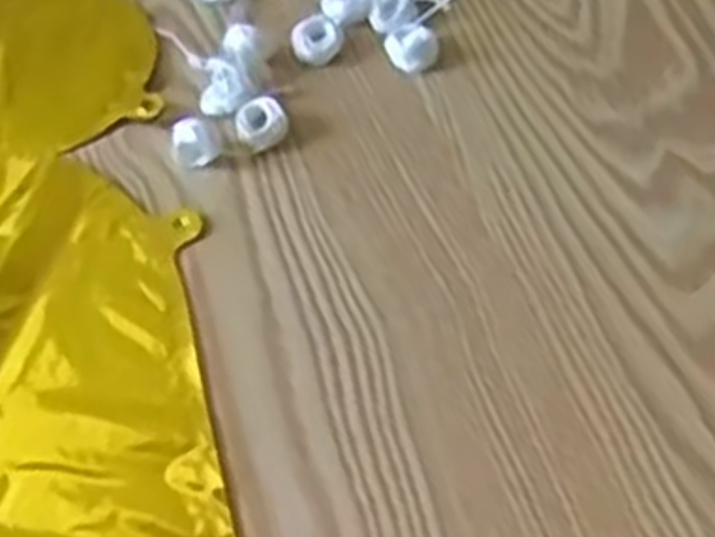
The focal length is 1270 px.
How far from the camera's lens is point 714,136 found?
51.9 cm

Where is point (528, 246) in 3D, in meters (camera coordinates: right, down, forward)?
(0.063, -0.008, 0.479)

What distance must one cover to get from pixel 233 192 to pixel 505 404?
0.456ft

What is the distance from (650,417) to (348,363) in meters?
0.10

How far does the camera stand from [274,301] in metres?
0.46

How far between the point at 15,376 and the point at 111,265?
0.06 meters

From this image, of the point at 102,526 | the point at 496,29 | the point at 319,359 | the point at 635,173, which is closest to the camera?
the point at 102,526

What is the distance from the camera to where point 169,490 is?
1.355 ft

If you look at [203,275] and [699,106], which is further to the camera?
[699,106]

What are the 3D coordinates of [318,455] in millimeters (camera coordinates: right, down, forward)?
(-13, 62, 423)

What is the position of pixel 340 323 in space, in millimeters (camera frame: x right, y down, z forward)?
(-6, 20, 457)

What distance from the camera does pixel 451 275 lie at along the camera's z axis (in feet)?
1.55

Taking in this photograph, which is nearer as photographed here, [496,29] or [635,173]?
[635,173]

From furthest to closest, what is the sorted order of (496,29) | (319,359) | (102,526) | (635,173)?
(496,29)
(635,173)
(319,359)
(102,526)

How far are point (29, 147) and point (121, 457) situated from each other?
0.15 meters

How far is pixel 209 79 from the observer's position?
534 mm

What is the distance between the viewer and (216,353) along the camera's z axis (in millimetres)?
448

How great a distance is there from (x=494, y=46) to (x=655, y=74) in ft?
0.22

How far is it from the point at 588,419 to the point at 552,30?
0.20 m

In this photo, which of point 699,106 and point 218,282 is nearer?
point 218,282

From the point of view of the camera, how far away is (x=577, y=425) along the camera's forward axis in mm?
431

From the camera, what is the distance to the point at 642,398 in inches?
17.18

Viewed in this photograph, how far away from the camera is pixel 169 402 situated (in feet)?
1.43
